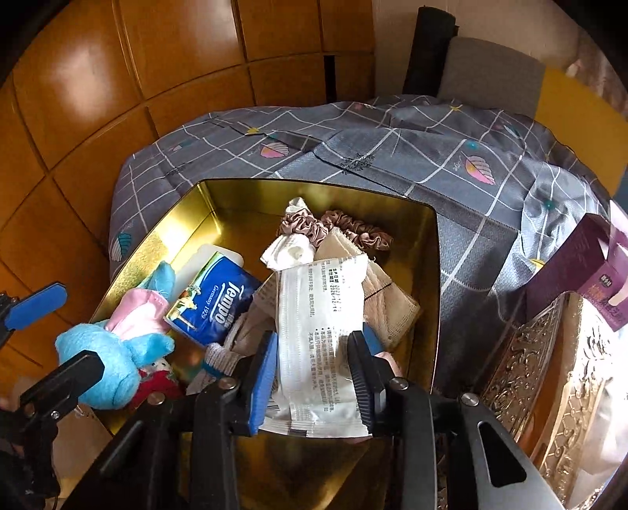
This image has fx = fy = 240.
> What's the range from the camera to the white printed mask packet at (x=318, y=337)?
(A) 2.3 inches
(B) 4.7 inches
(B) 4.7 inches
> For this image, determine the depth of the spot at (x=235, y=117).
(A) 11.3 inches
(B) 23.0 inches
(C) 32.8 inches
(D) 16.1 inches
(B) 23.0 inches
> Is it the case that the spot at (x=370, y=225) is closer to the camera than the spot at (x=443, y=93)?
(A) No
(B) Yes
(B) Yes
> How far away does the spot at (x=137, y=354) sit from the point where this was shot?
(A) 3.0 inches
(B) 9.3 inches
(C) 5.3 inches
(C) 5.3 inches
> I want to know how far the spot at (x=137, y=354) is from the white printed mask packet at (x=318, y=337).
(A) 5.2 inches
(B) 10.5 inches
(A) 5.2 inches
